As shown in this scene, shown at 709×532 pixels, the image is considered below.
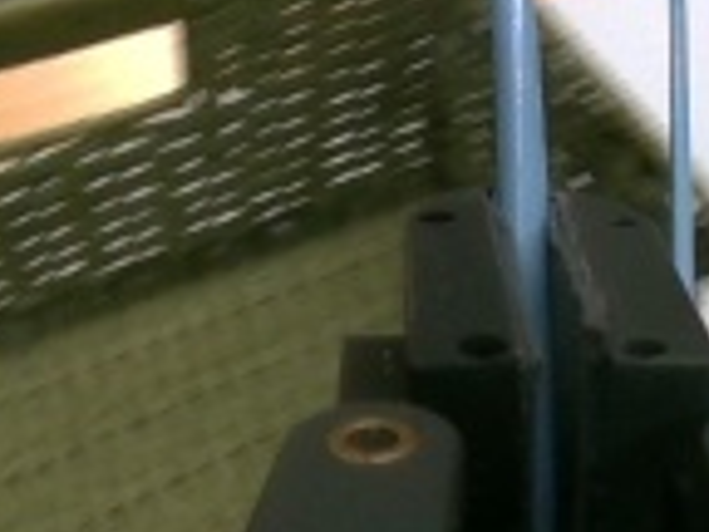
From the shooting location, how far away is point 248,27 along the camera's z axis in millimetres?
348

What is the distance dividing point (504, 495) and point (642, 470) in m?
0.012

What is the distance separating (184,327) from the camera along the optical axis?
0.374 m

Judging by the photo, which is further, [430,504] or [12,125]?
[12,125]

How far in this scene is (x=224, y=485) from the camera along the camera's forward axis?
33.3 cm

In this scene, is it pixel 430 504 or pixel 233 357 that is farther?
pixel 233 357

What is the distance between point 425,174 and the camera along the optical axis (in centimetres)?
41.9

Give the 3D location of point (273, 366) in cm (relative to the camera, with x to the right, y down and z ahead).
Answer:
(-2.6, 3.4, 36.1)

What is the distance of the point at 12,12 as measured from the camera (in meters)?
0.308

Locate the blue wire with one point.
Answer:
(539, 238)

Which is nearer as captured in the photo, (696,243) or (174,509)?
(696,243)

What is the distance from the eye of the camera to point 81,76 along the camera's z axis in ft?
1.547

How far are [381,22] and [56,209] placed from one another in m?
0.123

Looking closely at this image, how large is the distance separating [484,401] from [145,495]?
26.2 centimetres

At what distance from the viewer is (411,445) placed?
0.078 meters

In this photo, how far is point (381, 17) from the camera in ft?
1.199

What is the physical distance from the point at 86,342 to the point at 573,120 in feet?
0.587

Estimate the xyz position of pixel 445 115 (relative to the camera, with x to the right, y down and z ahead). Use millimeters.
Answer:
(34, -54, 395)
